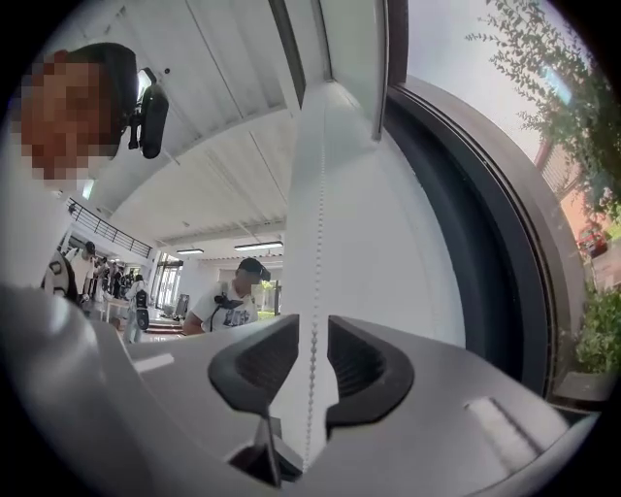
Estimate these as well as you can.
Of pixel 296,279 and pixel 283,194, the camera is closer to pixel 296,279.
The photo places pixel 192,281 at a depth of 4.5 m.
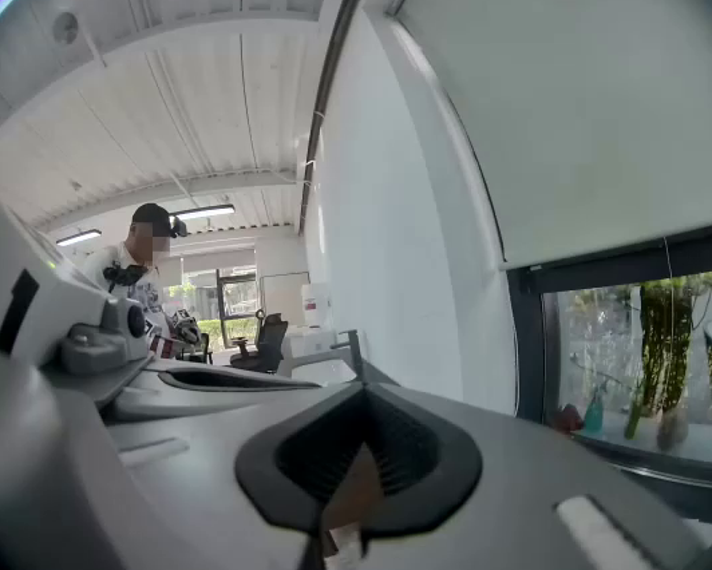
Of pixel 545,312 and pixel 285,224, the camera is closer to pixel 545,312.
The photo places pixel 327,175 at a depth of 1.5 m.
